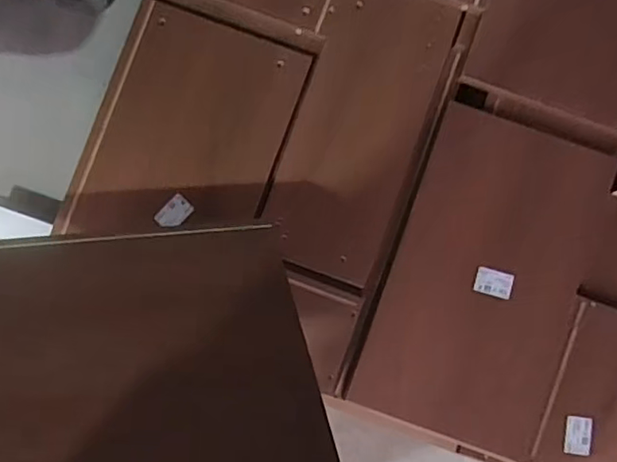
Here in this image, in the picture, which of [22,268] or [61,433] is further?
[22,268]

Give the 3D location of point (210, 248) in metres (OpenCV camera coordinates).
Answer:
(-0.140, 0.026, 0.785)

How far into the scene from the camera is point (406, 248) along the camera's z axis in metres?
1.070

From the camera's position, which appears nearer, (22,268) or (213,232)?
(22,268)

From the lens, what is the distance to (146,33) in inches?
41.65

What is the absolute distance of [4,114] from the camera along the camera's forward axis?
125.8 centimetres

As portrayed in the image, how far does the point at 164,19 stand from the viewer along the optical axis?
1.069 meters

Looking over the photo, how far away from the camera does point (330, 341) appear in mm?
1000

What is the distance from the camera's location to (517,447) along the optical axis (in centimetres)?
102.3

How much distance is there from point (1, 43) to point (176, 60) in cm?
53.2

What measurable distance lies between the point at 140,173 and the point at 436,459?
2.949ft

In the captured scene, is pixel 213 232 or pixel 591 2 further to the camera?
pixel 591 2

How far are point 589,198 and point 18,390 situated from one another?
3.184 feet

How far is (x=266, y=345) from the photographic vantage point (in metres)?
0.719

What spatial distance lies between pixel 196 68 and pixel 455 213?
52.2 cm

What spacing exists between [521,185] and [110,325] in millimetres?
731

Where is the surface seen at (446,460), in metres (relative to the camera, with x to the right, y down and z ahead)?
(0.301, 0.521, 1.297)

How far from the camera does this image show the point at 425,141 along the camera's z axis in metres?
1.113

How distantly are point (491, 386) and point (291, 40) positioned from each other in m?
0.710

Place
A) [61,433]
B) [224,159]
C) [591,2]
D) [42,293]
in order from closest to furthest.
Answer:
1. [61,433]
2. [42,293]
3. [224,159]
4. [591,2]

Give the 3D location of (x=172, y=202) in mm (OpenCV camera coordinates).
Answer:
(-242, -48, 986)

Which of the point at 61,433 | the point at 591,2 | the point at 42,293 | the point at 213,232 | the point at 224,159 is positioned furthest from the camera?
the point at 591,2

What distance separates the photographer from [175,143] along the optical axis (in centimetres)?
101.6
